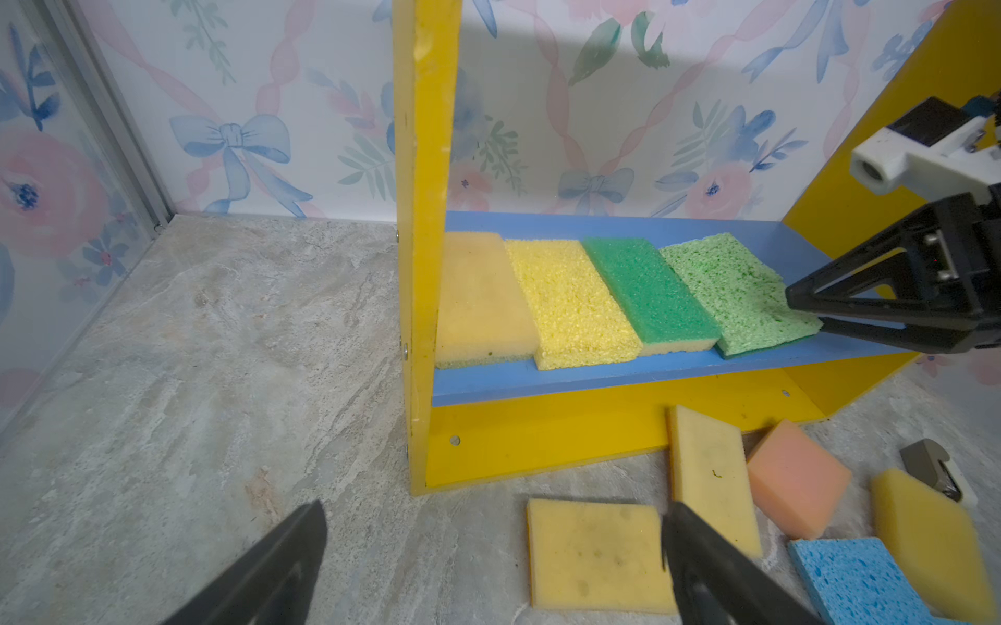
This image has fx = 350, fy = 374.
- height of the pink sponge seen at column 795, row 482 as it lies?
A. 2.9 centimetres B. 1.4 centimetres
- A.
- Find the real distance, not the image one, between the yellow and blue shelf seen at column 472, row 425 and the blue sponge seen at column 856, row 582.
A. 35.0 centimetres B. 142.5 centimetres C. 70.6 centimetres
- A.
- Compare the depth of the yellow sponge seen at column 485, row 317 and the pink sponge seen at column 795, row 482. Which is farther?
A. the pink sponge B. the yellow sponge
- A.
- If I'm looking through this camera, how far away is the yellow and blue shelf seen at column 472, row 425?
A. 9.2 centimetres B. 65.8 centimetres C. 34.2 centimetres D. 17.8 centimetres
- C.
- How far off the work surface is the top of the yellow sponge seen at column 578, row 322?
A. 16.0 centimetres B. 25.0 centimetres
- A.
